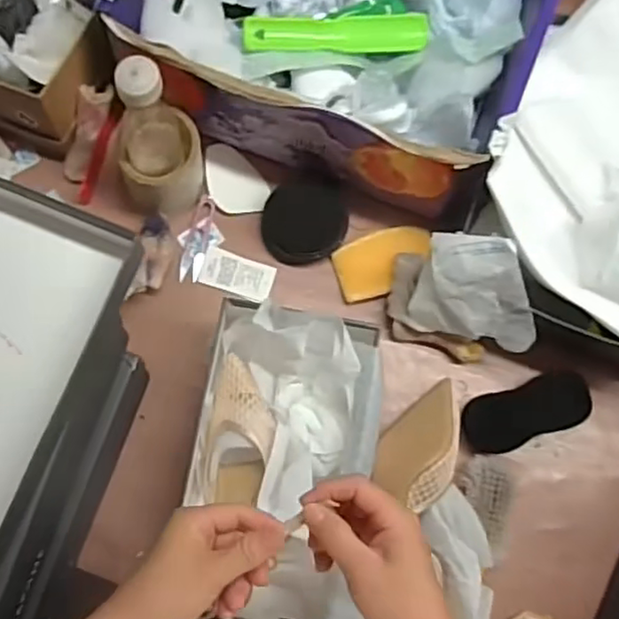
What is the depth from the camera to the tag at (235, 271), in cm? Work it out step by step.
Edge pixels: (198, 259), (273, 285)
True size across the line of sight ≈ 9.0 cm
Size in pixels = √((273 - 198)² + (285 - 259)²) = 79 px
Focal length ≈ 630 px
Depth = focal length · true size / size in pixels = 630 · 9.0 / 79 = 71.8 cm
